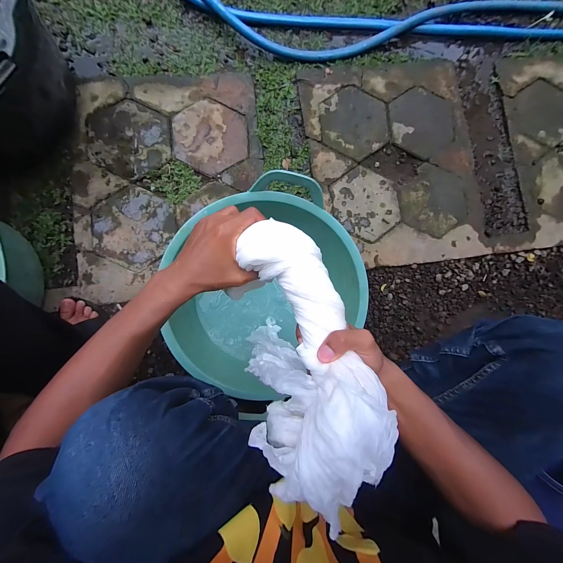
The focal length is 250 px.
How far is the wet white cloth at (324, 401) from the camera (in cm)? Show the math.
Edges: (239, 237), (352, 501)
Actual size ≈ 26.8 cm
Apparent size = √((352 − 239)² + (501 − 237)²) = 287 px
Depth = focal length × actual size ÷ apparent size = 250 × 26.8 ÷ 287 = 23.3 cm
